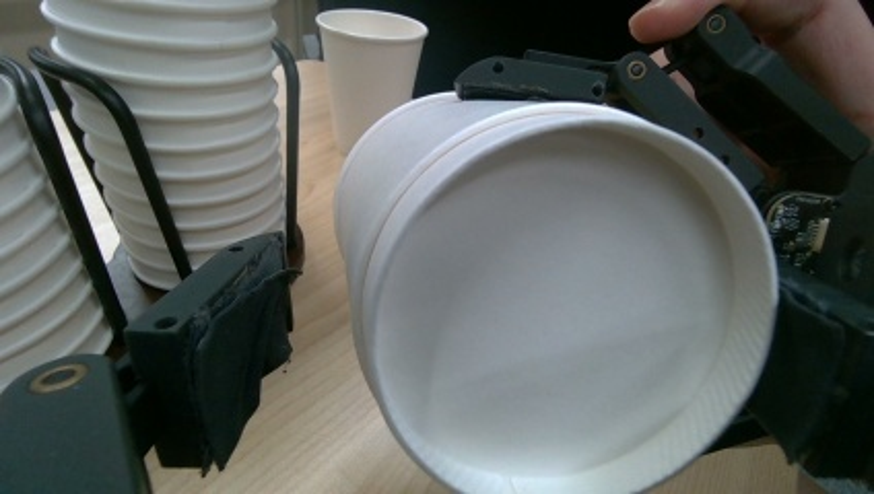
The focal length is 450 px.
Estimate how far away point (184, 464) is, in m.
0.07
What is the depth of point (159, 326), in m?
0.06
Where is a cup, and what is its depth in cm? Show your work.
Position in the image: (365, 85)
Endpoints: (330, 83), (417, 69)
Apparent size = √((417 - 330)² + (83 - 69)²) = 88 px
Actual size ≈ 7.2 cm
Distance from the camera = focal length × actual size / apparent size = 450 × 7.2 / 88 = 36.8 cm
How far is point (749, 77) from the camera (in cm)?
11.2
